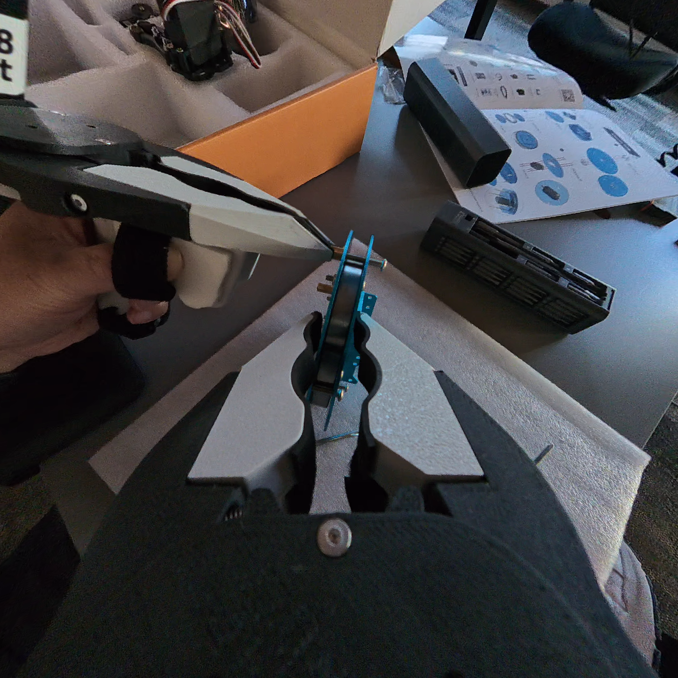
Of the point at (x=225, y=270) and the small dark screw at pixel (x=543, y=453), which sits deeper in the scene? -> Probably the small dark screw at pixel (x=543, y=453).
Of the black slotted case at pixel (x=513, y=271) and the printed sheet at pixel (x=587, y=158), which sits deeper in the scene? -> Probably the printed sheet.
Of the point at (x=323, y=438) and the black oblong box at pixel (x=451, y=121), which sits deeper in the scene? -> Probably the black oblong box at pixel (x=451, y=121).
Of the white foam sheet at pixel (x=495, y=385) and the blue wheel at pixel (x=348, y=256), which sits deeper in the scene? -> Probably the white foam sheet.
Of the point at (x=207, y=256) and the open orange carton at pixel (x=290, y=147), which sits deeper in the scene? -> Probably the open orange carton at pixel (x=290, y=147).
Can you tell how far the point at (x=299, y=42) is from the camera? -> It's roughly 288 mm from the lens.
